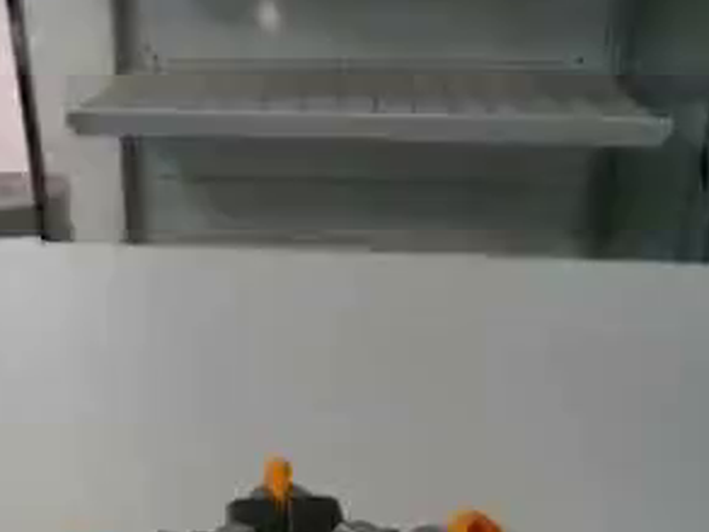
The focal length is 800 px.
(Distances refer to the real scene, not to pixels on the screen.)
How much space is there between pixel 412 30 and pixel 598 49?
33.3 centimetres

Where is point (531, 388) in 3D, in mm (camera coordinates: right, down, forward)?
(87, 62, 410)

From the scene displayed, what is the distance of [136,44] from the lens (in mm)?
1557

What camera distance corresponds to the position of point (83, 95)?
132.1 centimetres

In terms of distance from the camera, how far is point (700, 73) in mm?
1187

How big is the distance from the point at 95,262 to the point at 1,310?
0.09 metres

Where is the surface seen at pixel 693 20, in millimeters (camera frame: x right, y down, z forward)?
(476, -345, 1233)

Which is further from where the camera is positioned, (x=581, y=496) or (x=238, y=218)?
(x=238, y=218)

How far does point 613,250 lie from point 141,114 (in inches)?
34.45

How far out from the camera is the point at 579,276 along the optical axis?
53.7 centimetres

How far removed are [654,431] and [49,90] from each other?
3.488 ft

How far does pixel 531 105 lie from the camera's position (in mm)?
1278

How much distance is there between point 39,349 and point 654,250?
3.540 feet

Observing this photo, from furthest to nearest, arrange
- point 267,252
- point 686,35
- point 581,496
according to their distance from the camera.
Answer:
point 686,35 → point 267,252 → point 581,496

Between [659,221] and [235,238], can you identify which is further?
[235,238]

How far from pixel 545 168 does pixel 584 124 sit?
1.171 ft

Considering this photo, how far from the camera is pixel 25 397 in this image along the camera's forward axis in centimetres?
38.4

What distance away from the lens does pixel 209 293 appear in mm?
499

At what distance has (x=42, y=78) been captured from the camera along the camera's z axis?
3.833ft

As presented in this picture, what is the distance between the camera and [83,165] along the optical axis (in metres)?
1.34

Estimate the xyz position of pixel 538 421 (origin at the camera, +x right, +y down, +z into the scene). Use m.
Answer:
(0.085, 0.074, 0.382)

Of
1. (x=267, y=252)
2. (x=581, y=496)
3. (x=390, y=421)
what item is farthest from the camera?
(x=267, y=252)

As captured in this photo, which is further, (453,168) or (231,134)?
(453,168)
